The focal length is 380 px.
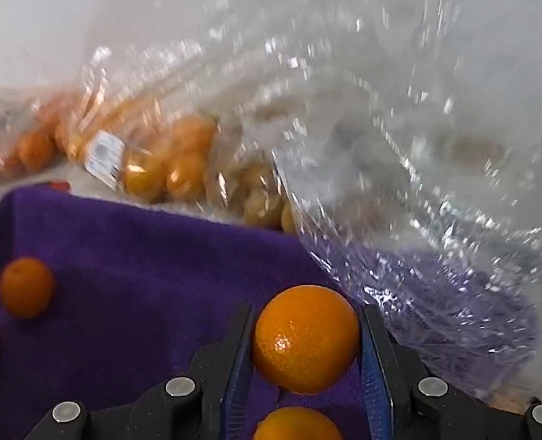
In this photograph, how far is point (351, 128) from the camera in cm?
18.9

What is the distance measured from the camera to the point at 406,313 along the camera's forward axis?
147 millimetres

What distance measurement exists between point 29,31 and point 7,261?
0.309 m

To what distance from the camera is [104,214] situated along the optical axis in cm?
22.5

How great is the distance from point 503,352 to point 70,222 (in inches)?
10.22

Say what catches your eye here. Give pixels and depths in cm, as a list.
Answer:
- round mandarin [305, 338]: 9.7 cm
- crinkled empty bags [423, 144]: 17.0 cm

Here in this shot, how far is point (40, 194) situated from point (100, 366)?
140 mm

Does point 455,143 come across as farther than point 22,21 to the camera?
No

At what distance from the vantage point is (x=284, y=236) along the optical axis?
18.6cm

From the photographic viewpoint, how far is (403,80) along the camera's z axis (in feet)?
0.562

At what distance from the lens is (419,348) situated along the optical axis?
137 millimetres

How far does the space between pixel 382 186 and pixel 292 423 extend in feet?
0.379

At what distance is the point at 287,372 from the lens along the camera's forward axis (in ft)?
0.313

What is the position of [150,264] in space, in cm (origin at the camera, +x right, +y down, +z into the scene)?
(-7.3, 2.7, 22.1)

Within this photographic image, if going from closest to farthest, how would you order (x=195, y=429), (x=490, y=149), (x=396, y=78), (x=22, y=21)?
(x=195, y=429) → (x=490, y=149) → (x=396, y=78) → (x=22, y=21)

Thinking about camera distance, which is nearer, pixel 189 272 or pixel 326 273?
pixel 326 273

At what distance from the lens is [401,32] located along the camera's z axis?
0.188 m

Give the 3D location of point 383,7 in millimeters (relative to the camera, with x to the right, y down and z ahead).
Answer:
(68, -134, 205)
